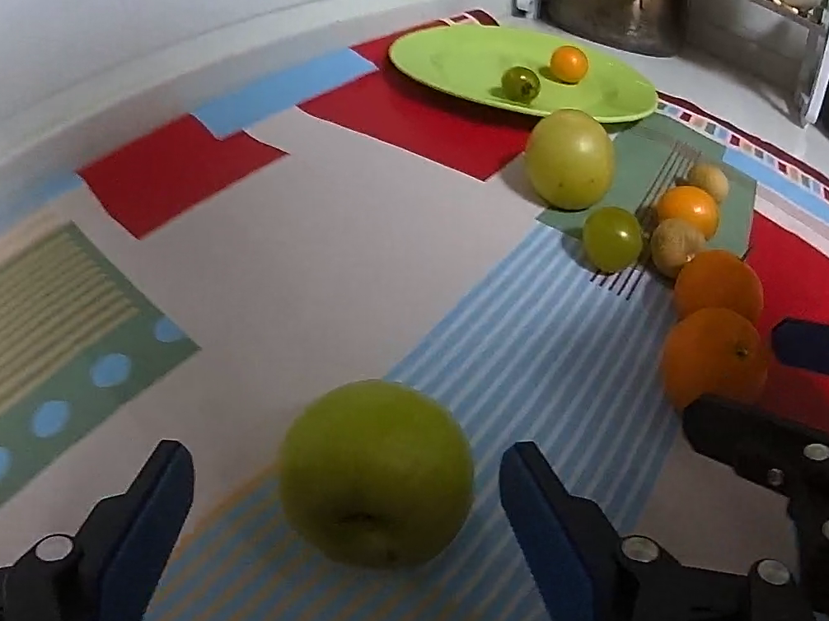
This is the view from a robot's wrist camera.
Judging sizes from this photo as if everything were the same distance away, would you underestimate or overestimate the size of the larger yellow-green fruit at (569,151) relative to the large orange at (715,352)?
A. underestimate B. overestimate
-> A
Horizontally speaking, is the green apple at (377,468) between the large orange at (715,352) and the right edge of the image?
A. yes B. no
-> B
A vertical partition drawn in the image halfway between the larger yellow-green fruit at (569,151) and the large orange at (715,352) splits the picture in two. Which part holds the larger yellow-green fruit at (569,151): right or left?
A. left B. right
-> A
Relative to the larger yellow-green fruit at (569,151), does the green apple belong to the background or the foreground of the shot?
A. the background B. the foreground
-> B
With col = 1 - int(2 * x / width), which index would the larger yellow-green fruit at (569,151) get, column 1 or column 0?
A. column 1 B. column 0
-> B
